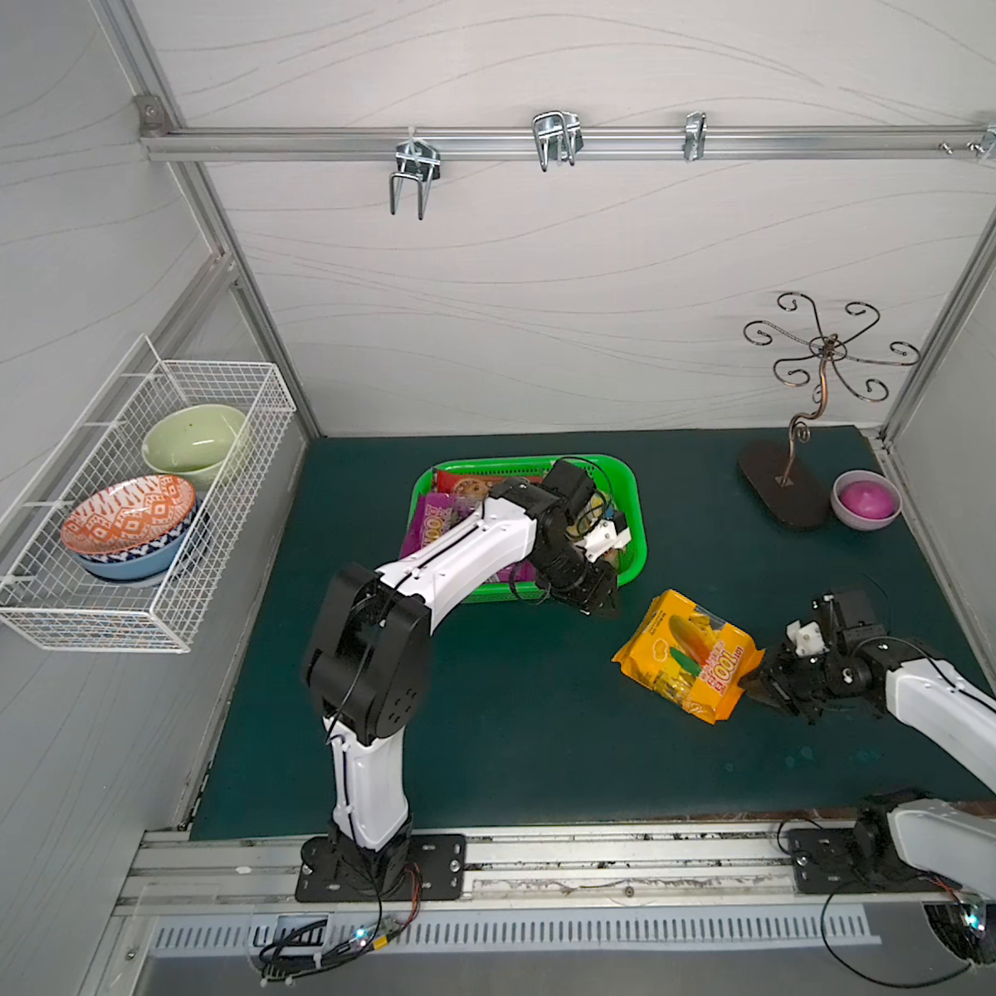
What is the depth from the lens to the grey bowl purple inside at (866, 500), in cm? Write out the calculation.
Opposite edges: (830, 500), (902, 500)
True size ≈ 12.4 cm
Apparent size = 902 − 830 = 72 px
Focal length ≈ 610 px
Distance from the camera = focal length × true size ÷ apparent size = 610 × 12.4 ÷ 72 = 105.1 cm
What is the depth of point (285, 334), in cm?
108.9
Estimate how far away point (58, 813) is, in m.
0.648
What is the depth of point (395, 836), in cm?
65.1
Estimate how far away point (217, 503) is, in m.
0.649
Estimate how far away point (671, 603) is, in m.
0.926
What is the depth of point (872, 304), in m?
0.966
